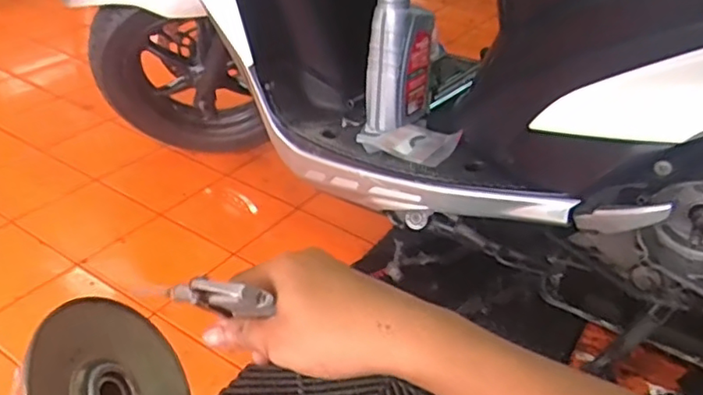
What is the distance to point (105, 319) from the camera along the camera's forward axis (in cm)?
42.1

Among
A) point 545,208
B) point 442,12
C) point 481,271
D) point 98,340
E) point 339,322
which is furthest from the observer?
point 442,12

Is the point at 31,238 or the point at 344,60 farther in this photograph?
the point at 31,238

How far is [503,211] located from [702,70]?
25.8 centimetres

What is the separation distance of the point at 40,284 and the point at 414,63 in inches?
28.82

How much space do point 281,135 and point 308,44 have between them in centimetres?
15.5

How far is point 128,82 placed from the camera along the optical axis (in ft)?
3.977

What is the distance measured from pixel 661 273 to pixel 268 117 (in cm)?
59.9

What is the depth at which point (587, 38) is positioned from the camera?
76.4cm

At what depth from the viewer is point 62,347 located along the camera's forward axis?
377mm

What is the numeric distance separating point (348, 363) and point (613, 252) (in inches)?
25.53

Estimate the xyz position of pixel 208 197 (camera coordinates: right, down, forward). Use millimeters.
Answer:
(-288, 0, 1218)

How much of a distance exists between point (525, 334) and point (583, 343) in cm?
9.5

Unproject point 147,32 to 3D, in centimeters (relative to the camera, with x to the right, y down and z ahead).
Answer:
(-39.6, -32.1, 117.8)

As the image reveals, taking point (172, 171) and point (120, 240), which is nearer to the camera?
point (120, 240)

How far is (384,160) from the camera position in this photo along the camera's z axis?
2.857 ft

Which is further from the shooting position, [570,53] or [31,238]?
[31,238]

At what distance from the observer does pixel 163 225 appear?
1164mm

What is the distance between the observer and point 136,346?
43.8cm

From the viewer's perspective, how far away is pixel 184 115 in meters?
1.290

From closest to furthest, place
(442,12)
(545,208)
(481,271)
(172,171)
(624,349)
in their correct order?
(545,208) → (624,349) → (481,271) → (172,171) → (442,12)

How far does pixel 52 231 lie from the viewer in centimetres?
110.5

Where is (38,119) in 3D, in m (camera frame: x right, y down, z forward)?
(-0.769, -0.192, 1.471)
